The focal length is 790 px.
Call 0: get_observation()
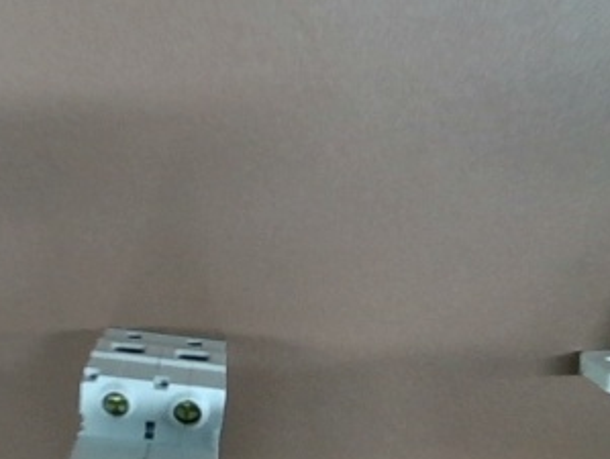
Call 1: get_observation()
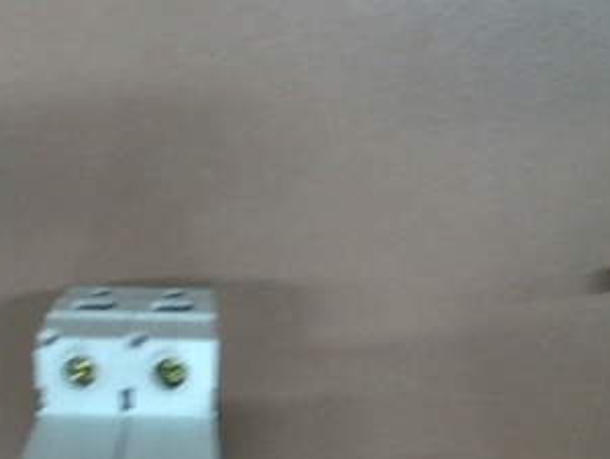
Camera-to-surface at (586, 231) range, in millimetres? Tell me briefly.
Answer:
Close to 205 mm.
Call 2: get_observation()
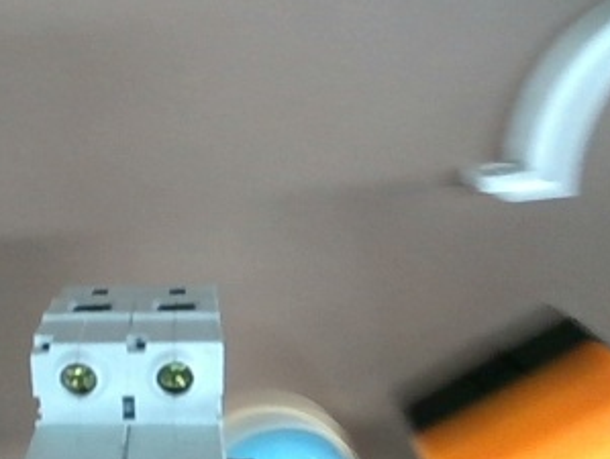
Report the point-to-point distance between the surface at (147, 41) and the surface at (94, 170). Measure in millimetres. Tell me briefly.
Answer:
47 mm
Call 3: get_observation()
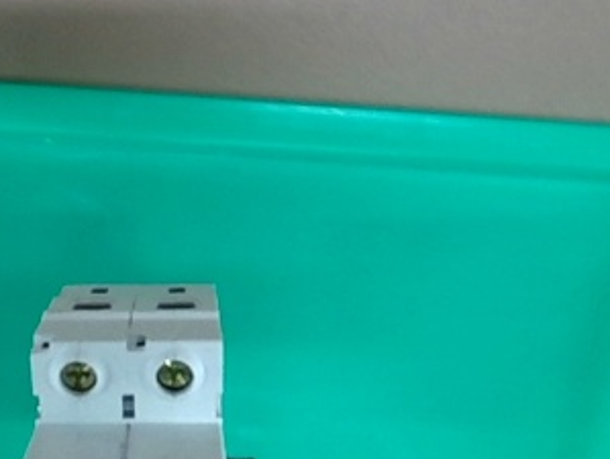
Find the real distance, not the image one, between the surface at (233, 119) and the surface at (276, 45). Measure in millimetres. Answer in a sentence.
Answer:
I get 34 mm.
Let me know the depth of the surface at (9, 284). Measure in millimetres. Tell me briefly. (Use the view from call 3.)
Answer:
Around 272 mm.
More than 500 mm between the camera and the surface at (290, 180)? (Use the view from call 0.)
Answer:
no
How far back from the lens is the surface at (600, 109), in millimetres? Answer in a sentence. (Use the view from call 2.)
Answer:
Its depth is about 286 mm.
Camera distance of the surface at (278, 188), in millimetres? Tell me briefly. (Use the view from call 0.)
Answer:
227 mm or so.
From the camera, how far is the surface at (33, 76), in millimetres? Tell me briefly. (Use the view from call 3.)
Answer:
About 253 mm.
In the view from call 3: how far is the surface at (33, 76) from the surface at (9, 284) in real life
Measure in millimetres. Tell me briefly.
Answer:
About 75 mm, straight-line.
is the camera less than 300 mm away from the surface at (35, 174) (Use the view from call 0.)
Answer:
yes
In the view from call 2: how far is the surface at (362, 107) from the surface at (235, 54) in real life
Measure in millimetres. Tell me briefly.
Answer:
Close to 47 mm.
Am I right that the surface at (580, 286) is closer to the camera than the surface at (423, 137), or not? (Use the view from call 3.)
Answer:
no
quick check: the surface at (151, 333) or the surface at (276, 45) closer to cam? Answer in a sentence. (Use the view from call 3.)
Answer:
That would be the surface at (151, 333).
